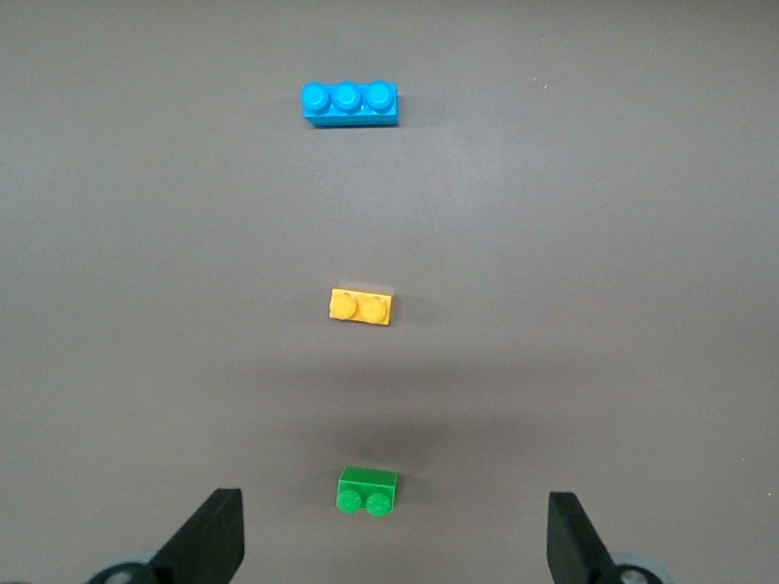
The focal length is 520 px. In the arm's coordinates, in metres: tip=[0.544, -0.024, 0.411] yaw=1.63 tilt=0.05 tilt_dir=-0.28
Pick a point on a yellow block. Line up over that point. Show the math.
Yellow block: at (348, 304)
Going straight down, the gripper lands at: (428, 311)
Gap right in the image ≈ -0.081 m
Gap up in the image ≈ 0.015 m
Image right, in the arm's axes = (cos(yaw), sin(yaw)) = (cos(1.63), sin(1.63)) = (-0.059, 0.998)
Image up, in the arm's axes = (-sin(yaw), cos(yaw)) = (-0.998, -0.059)
Move = gap right × image right + gap up × image up = -0.081 × (-0.059, 0.998) + 0.015 × (-0.998, -0.059) = (-0.010, -0.082) m
Goal = tip + move = (0.544, -0.024) + (-0.010, -0.082) = (0.534, -0.106) m
Distance to move = √((-0.010)² + (-0.082)²) = 0.083 m
Lined up before the move (within 0.02 m)? 0.083 ≥ 0.02, so no
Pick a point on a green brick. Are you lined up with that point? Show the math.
Green brick: at (366, 488)
Going straight down, the gripper lands at: (428, 311)
Gap right in the image ≈ -0.071 m
Gap up in the image ≈ -0.188 m
Image right, in the arm's axes = (cos(yaw), sin(yaw)) = (cos(1.63), sin(1.63)) = (-0.059, 0.998)
Image up, in the arm's axes = (-sin(yaw), cos(yaw)) = (-0.998, -0.059)
Move = gap right × image right + gap up × image up = -0.071 × (-0.059, 0.998) + (-0.188) × (-0.998, -0.059) = (0.192, -0.060) m
Goal = tip + move = (0.544, -0.024) + (0.192, -0.060) = (0.736, -0.084) m
Distance to move = √(0.192² + (-0.060)²) = 0.201 m
Lined up (within 0.02 m)? 0.201 ≥ 0.02, so no
